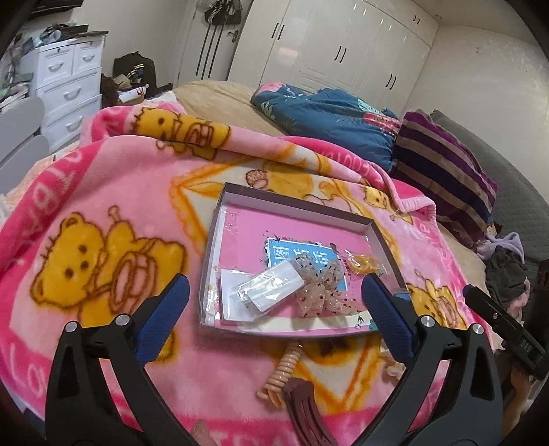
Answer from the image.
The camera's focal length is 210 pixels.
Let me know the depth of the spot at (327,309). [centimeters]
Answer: 23.8
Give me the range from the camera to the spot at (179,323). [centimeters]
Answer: 18.8
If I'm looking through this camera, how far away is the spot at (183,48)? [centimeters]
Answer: 214.0
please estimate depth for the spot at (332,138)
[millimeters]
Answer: 640
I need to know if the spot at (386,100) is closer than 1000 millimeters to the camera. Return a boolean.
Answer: false
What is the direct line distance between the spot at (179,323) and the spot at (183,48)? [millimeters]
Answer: 3488
